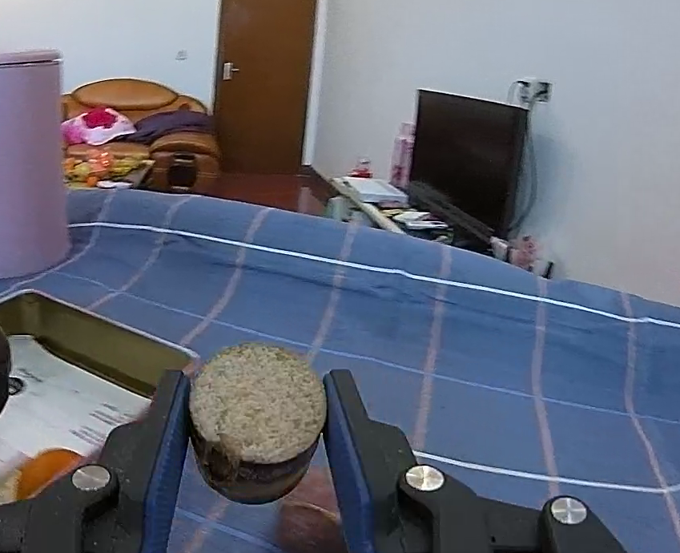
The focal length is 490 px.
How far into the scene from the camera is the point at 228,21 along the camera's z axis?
12.408 feet

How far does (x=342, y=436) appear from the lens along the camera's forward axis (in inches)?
3.70

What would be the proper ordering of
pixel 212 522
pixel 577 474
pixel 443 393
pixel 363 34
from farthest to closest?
1. pixel 363 34
2. pixel 443 393
3. pixel 577 474
4. pixel 212 522

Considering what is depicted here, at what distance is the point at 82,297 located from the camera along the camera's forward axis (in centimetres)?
37.6

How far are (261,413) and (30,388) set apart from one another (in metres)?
0.232

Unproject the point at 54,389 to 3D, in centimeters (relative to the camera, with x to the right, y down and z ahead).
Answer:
(-17.5, 7.3, 26.4)

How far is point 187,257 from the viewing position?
1.438 ft

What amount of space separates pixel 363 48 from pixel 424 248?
3.173 m

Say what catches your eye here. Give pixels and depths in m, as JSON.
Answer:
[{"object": "half fruit", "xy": [259, 413], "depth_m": 0.108}, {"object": "tray", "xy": [102, 337], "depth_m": 0.276}, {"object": "reddish round fruit", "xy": [315, 530], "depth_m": 0.174}]

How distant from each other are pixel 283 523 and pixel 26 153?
0.377 m

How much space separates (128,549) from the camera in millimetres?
61

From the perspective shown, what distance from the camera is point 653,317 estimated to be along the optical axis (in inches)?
14.81

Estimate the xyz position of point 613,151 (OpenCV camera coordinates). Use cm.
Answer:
(81.9, -34.8, 125.7)

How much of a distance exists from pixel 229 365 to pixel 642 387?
0.378 metres

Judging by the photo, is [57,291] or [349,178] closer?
[57,291]

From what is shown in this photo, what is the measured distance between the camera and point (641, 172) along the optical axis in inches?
45.64

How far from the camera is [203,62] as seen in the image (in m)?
3.841

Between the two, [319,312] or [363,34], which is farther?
[363,34]
